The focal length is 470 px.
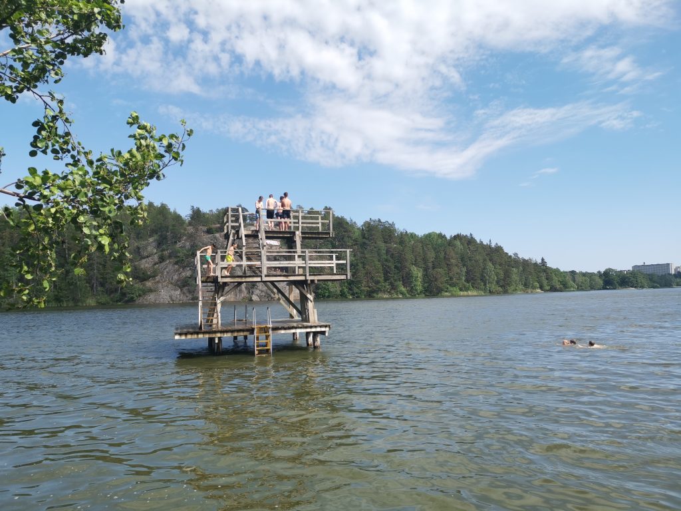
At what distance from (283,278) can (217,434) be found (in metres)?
13.4

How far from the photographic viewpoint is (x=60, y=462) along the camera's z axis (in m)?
9.43

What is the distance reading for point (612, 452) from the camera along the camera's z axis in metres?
9.50

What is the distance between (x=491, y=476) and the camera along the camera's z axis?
8484 millimetres

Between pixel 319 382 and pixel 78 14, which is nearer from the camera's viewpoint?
pixel 78 14

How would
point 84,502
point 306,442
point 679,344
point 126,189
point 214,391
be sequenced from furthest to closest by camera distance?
point 679,344
point 214,391
point 306,442
point 84,502
point 126,189

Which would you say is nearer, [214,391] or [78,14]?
[78,14]

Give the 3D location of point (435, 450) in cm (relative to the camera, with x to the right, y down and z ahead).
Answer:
(200, 411, 985)

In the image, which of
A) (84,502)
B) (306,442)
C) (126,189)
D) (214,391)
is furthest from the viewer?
(214,391)

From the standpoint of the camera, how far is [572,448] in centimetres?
978

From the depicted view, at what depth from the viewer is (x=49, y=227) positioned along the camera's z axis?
5477 mm

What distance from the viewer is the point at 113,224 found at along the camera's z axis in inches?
229

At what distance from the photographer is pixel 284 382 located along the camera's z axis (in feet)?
56.1

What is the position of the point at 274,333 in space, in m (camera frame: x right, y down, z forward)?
(-3.31, 3.87, 23.27)

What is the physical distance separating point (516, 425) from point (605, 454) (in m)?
2.21

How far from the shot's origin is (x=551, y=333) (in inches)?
1321

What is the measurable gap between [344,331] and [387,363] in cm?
1814

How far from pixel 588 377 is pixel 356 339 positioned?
56.3 feet

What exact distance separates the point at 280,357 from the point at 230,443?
1346 centimetres

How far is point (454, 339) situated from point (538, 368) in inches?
446

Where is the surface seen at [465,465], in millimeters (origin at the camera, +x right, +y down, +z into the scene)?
(2425, 4058, 9008)

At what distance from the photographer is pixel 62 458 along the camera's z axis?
9.65 meters

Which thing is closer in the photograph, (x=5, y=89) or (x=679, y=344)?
(x=5, y=89)
